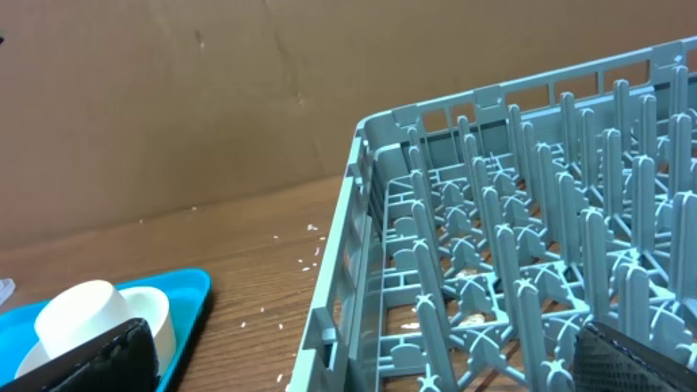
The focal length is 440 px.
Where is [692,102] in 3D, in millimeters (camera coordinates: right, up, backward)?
(344, 94, -422)

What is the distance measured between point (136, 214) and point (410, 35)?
0.51 metres

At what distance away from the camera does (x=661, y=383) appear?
0.220 feet

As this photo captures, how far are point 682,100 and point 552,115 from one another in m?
0.12

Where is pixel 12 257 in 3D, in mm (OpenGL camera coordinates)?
(-554, -101, -741)

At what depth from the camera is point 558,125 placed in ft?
1.58

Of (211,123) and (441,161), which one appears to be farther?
(211,123)

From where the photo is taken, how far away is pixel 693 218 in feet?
0.81

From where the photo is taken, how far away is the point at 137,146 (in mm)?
660

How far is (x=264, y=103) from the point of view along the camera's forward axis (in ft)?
1.99

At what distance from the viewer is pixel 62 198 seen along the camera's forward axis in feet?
2.37

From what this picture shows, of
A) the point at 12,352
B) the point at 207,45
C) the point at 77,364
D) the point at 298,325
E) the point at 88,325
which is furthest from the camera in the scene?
the point at 207,45

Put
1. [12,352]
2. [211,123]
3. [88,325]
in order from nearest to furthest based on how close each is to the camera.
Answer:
1. [88,325]
2. [12,352]
3. [211,123]

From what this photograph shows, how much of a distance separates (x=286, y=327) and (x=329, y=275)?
15.3 cm

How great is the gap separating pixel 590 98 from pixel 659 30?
0.15m

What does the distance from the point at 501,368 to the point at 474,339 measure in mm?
23

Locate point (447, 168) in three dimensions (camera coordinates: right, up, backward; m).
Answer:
(0.117, 0.033, -0.515)

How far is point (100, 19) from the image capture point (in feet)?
1.87

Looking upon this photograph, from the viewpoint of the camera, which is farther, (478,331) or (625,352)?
(478,331)

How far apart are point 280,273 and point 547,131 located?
33.5 cm

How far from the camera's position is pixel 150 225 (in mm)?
691

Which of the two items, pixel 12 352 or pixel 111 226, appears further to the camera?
pixel 111 226

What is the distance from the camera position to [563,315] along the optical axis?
0.28 meters
